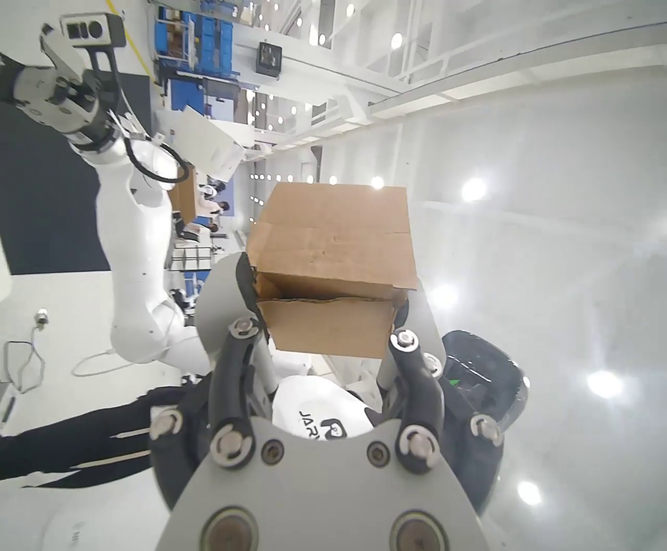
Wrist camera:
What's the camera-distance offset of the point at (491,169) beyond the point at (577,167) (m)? 1.1 m
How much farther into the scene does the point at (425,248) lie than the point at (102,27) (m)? 6.1 m
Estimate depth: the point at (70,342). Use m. 1.8 m
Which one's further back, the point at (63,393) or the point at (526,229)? the point at (526,229)
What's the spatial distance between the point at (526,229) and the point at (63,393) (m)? 6.8 m
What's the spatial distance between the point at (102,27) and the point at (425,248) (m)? 6.8 m
